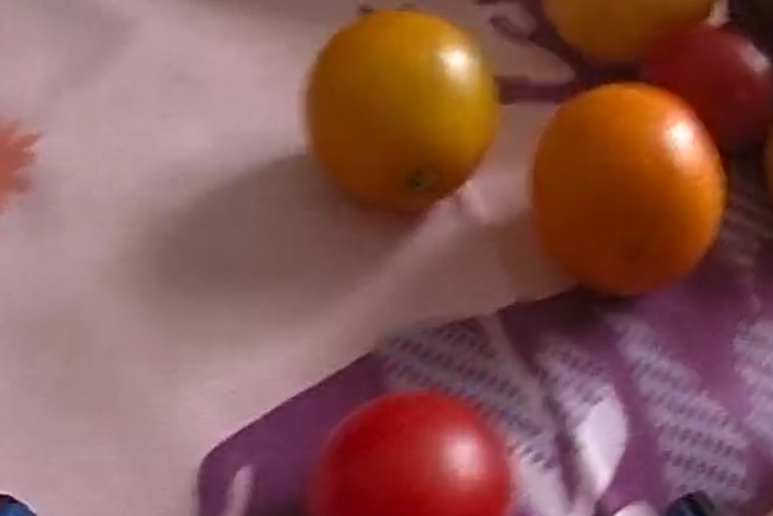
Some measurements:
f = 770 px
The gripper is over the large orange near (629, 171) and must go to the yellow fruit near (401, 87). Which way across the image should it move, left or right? Left.
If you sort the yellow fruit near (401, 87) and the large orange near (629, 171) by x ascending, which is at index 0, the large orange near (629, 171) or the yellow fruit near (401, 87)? The yellow fruit.
